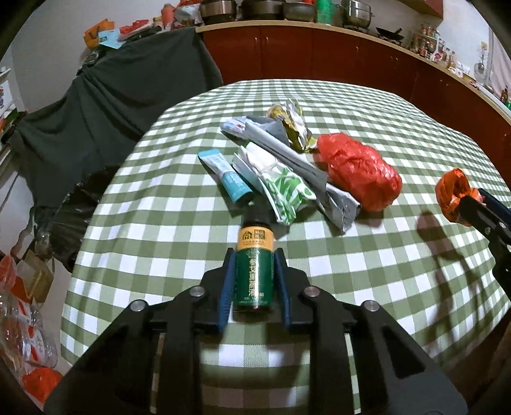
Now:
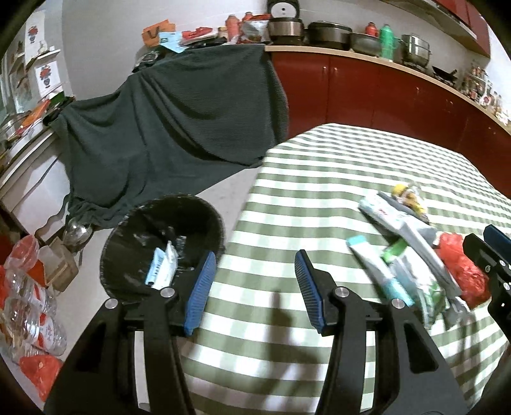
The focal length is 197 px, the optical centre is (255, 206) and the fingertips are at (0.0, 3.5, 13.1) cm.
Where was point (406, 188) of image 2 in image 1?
[277, 106]
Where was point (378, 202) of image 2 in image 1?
[239, 121]
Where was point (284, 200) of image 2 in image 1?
[160, 140]
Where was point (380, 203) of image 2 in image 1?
[241, 121]
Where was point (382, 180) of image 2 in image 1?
[261, 108]
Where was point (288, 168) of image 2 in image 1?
[174, 118]
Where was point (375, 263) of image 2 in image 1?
[215, 164]
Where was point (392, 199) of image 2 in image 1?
[261, 118]
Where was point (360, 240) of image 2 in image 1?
[213, 152]
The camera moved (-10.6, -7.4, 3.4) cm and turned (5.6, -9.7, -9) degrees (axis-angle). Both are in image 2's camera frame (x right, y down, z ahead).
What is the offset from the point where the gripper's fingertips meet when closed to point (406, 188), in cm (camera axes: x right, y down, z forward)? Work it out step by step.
Match in image 1: (277, 106)
Lens distortion: too large to triangulate
Depth by eye ≈ 19.5 cm
Right of the camera ≈ 19.0 cm
Down from the camera ≈ -2.3 cm
Offset = (right, down, depth) - fingertips = (19.0, -2.3, 19.5) - (0.0, 3.5, 13.1) = (19.0, -5.8, 6.4) cm
Would closing now pinch that exact spot? no
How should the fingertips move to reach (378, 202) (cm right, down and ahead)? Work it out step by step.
Match in image 1: (239, 121)
Lens distortion: too large to triangulate
Depth by eye ≈ 19.0 cm
Right of the camera ≈ 13.8 cm
Down from the camera ≈ -0.4 cm
Offset = (right, down, depth) - fingertips = (13.8, -0.4, 19.0) - (0.0, 3.5, 13.1) = (13.8, -3.9, 5.9) cm
Would closing now pinch that exact spot? no
